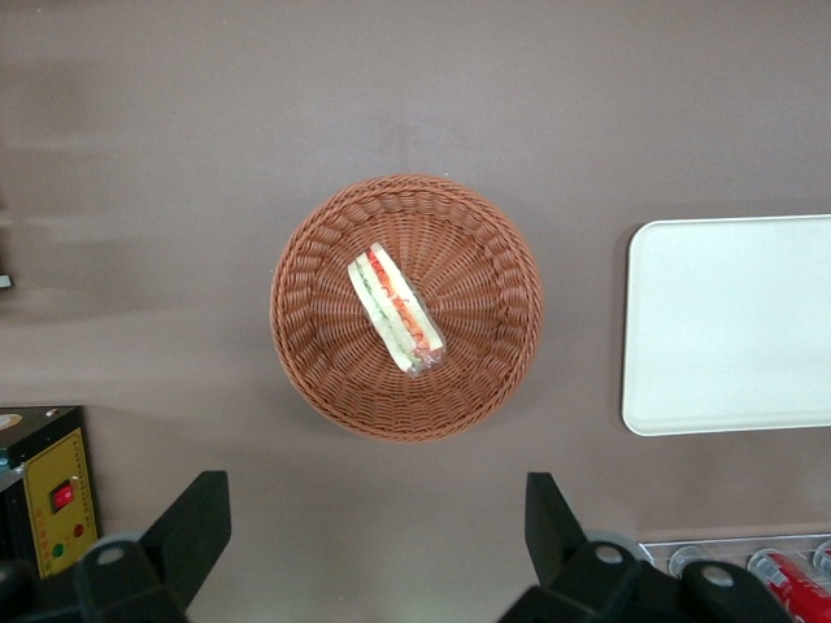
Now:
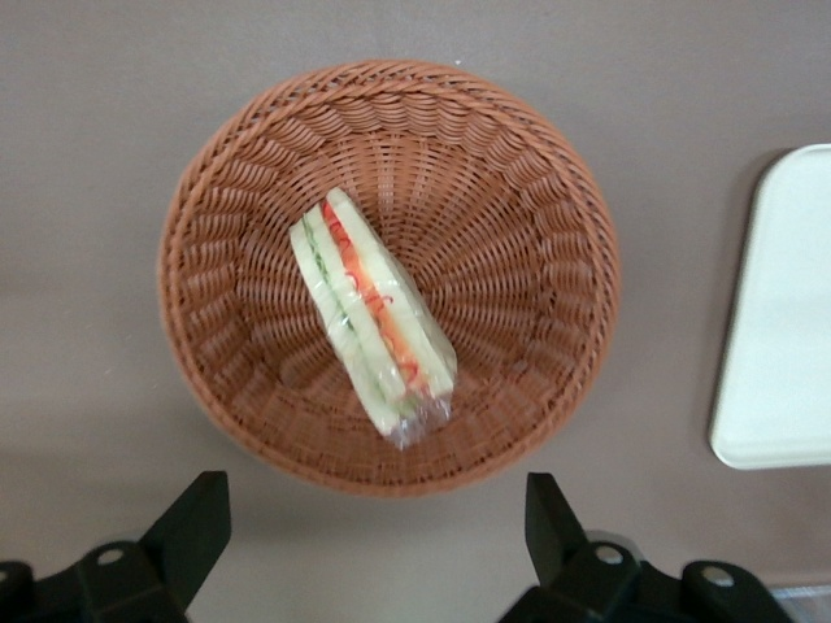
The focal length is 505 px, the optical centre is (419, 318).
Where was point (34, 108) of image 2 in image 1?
[204, 198]
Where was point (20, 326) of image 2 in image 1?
[170, 328]
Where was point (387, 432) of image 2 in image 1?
[404, 370]
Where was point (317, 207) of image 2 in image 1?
[364, 253]
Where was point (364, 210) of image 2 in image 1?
[391, 256]
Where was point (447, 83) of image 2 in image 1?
[439, 186]
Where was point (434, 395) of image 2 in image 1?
[432, 349]
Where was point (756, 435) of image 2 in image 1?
[653, 413]
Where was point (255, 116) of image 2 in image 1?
[335, 202]
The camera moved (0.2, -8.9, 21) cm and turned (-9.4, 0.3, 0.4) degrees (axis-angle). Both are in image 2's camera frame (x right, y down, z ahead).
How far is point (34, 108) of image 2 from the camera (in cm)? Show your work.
Match in image 1: (204, 198)
Lens distortion: small
Without the rotation = (204, 198) rotated by (9.4, -0.3, -0.4) degrees = (188, 107)
Parallax in x = 188 - 34 = 154 px
Pixels from centre = 188 - 419 = -231 px
Depth = (focal length × move right - pixels from centre × move ahead) / parallax = (505 × 0.2 - (-231) × 21) / 154 = (101 - (-4851)) / 154 = 4952 / 154 = 32.2 cm
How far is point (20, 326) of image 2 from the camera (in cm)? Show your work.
Match in image 1: (170, 328)
Lens distortion: small
Without the rotation = (170, 328) rotated by (9.4, -0.3, -0.4) degrees = (164, 246)
Parallax in x = 164 - 20 = 144 px
Pixels from centre = 164 - 419 = -255 px
Depth = (focal length × move right - pixels from centre × move ahead) / parallax = (505 × 0.2 - (-255) × 21) / 144 = (101 - (-5355)) / 144 = 5456 / 144 = 37.9 cm
